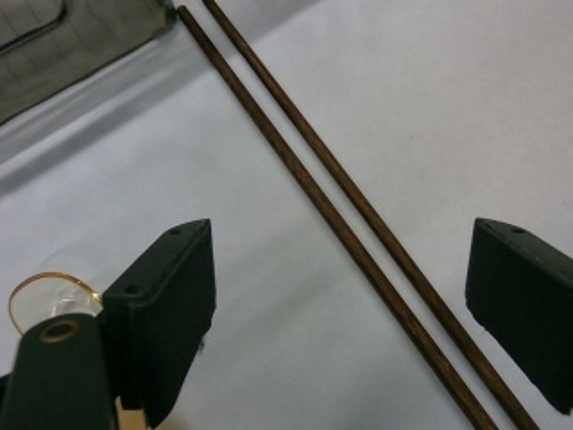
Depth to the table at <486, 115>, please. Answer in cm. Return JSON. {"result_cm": 15.6}
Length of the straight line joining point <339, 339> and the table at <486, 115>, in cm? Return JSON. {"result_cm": 10.9}
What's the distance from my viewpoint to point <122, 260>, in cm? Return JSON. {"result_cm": 15.0}
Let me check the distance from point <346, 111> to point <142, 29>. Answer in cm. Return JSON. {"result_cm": 8.7}
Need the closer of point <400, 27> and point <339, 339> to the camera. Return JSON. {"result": "point <339, 339>"}
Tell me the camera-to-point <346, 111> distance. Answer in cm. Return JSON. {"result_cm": 15.9}
